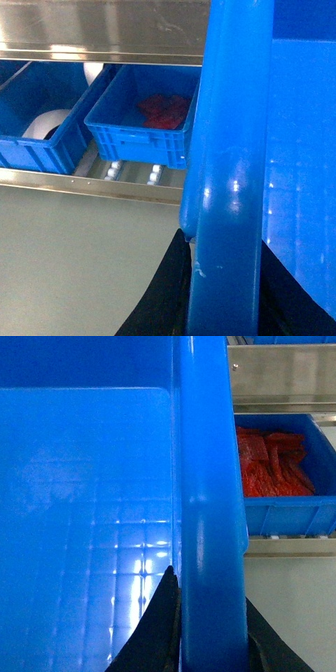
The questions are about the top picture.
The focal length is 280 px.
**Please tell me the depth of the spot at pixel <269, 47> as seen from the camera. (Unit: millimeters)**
76 mm.

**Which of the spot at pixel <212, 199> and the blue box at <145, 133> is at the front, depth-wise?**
The spot at pixel <212, 199>.

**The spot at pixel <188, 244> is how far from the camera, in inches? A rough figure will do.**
3 in.

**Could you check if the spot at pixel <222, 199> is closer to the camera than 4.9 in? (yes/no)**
Yes.

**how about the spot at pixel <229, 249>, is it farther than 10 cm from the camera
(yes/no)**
No.

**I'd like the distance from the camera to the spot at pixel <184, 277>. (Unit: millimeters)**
73 mm.

